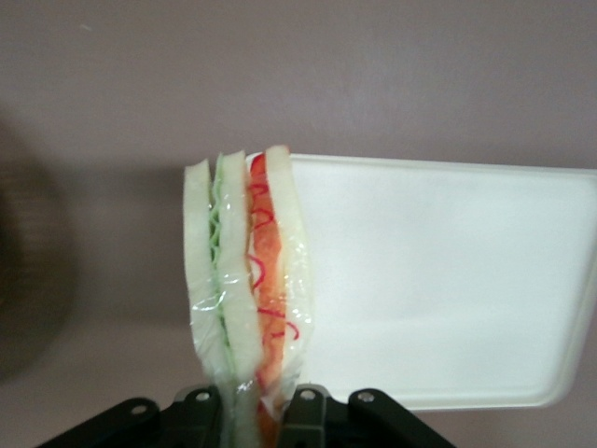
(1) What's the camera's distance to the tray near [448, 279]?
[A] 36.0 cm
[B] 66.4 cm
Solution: [A]
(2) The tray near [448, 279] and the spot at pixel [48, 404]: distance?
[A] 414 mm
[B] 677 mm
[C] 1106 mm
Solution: [A]
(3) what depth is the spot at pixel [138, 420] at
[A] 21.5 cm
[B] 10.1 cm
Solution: [B]
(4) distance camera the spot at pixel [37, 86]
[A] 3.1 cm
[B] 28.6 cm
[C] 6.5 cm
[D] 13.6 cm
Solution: [B]
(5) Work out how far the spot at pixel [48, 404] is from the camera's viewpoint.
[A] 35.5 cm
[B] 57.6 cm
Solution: [A]
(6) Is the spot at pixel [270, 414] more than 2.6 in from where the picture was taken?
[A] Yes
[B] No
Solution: [A]
